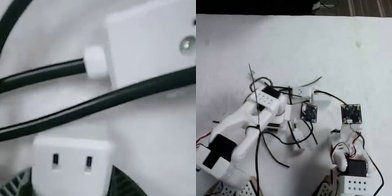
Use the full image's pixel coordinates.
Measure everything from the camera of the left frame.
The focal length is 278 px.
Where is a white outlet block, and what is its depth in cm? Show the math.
Position in the image: (70, 190)
Edge pixels: (32, 186), (107, 190)
Apparent size = √((107 − 32)² + (190 − 186)²) = 75 px
True size ≈ 2.8 cm
Depth = focal length × true size ÷ apparent size = 278 × 2.8 ÷ 75 = 10.4 cm
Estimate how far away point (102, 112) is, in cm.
11.6
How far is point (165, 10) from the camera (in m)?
0.082
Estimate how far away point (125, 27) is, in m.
0.085
